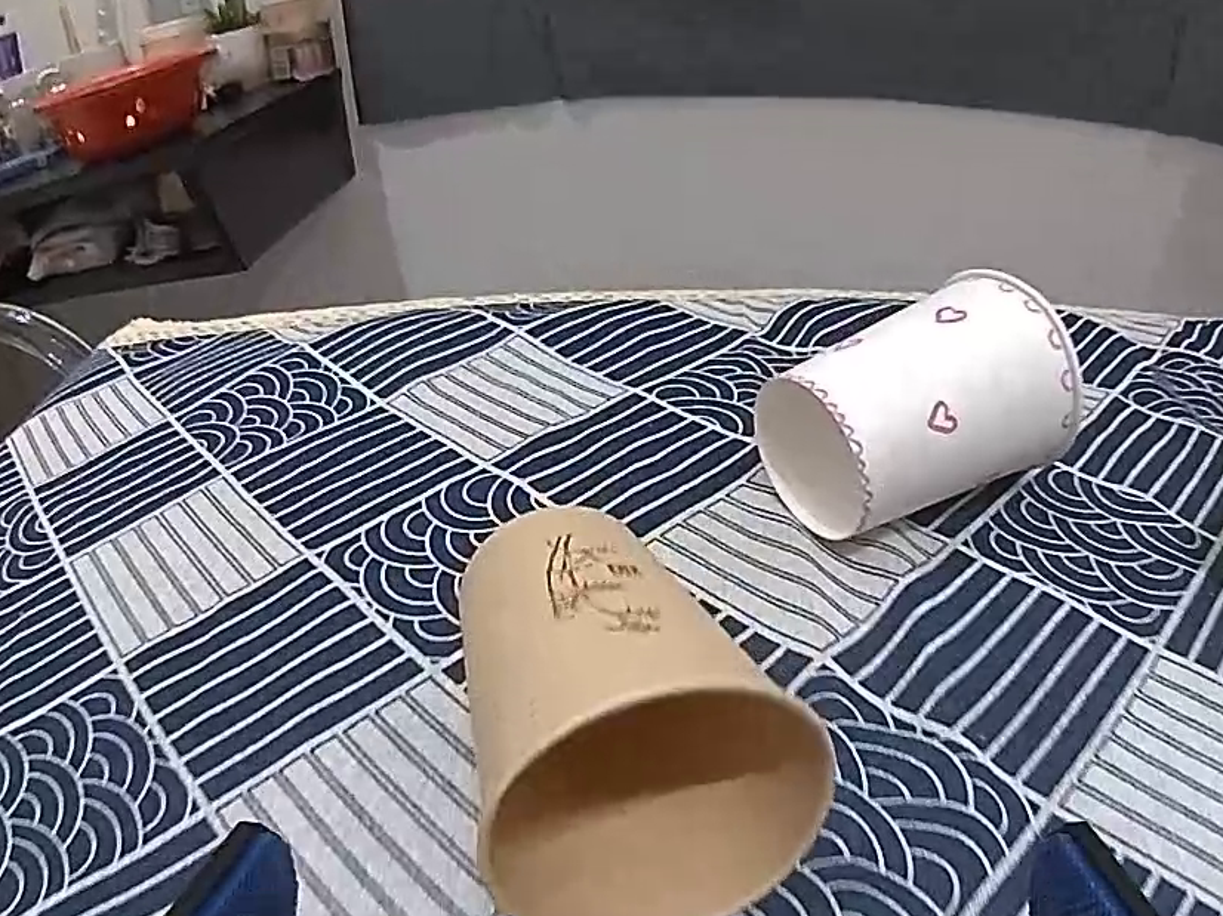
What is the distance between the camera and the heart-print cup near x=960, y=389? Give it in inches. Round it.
10 in
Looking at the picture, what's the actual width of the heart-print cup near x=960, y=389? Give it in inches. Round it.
2 in
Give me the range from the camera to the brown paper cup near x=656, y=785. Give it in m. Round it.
0.21 m
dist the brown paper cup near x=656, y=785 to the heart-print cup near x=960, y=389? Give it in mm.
145 mm
